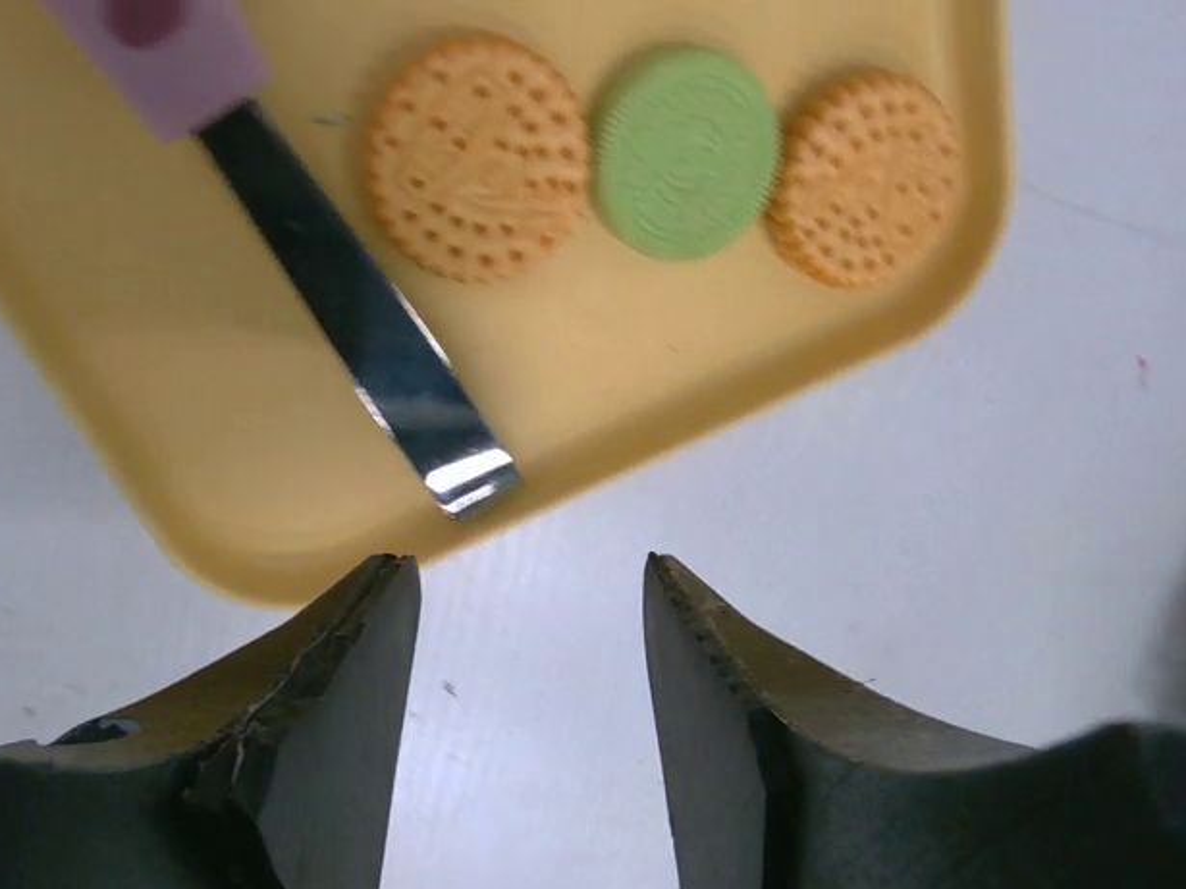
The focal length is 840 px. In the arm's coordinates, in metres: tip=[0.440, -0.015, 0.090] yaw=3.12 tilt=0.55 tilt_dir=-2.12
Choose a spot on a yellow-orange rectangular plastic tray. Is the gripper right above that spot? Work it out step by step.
Yellow-orange rectangular plastic tray: pixel (618, 351)
Spot straight below the gripper: (459, 450)
Offset right in the image ≈ 0.043 m
Offset up in the image ≈ 0.019 m
Image right, in the arm's axes = (cos(yaw), sin(yaw)) = (cos(3.12), sin(3.12)) = (-1.000, 0.022)
Image up, in the arm's axes = (-sin(yaw), cos(yaw)) = (-0.022, -1.000)
Move = offset right × image right + offset up × image up = 0.043 × (-1.000, 0.022) + 0.019 × (-0.022, -1.000) = (-0.043, -0.018) m
Goal = tip + move = (0.440, -0.015) + (-0.043, -0.018) = (0.397, -0.033) m
Length of the move = √((-0.043)² + (-0.018)²) = 0.047 m
Lined up (within 0.02 m)? 0.047 ≥ 0.02, so no
